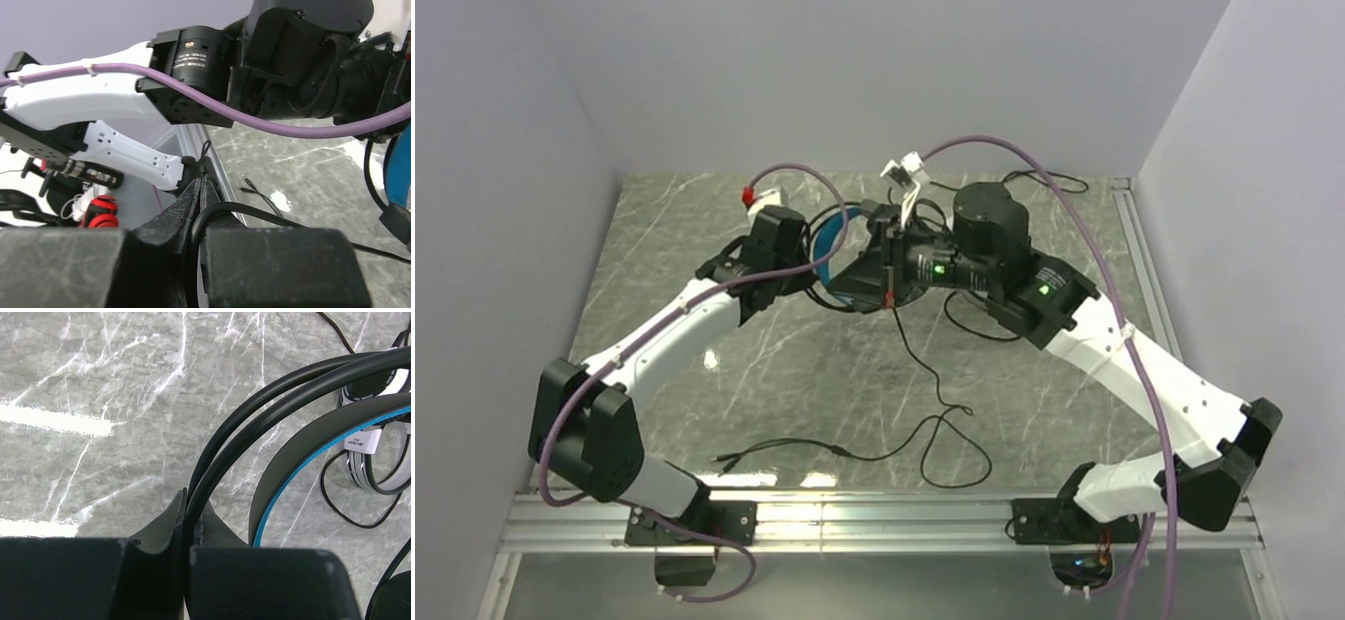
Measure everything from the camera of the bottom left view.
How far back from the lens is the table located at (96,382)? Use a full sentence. From the lens, the table located at (96,382) is about 269 millimeters away.
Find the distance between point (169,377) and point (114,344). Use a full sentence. Point (169,377) and point (114,344) are 67 millimeters apart.
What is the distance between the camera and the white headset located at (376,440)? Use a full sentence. The white headset located at (376,440) appears at a camera distance of 328 millimeters.
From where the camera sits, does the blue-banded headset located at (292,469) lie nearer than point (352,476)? Yes.
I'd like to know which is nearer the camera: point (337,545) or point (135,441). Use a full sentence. In the depth comparison of point (337,545) and point (135,441), the closer one is point (135,441).
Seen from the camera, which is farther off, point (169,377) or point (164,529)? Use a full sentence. Between point (164,529) and point (169,377), the one that lies farther from the camera is point (169,377).
